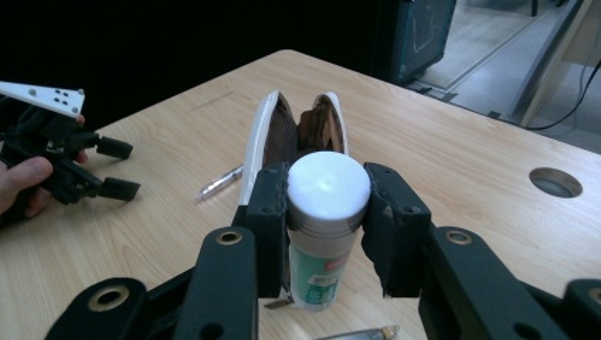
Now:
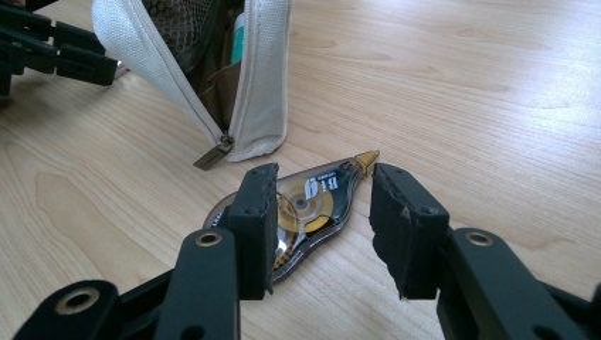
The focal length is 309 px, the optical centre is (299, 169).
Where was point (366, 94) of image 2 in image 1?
hidden
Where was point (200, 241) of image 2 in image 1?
on the gripper
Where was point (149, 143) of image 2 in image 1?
hidden
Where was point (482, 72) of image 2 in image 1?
hidden
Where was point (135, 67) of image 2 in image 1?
moved
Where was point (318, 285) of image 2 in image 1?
out of view
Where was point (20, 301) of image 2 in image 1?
out of view
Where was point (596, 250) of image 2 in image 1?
out of view
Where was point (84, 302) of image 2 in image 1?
on the gripper
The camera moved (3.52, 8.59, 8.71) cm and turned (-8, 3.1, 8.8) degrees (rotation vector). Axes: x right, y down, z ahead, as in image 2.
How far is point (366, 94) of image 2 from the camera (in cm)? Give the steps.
Match in image 1: hidden, so can't triangulate
Depth ≈ 21.7 cm
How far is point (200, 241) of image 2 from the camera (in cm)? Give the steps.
Match in image 1: it moves with the camera, so can't triangulate
Depth ≈ 6.9 cm
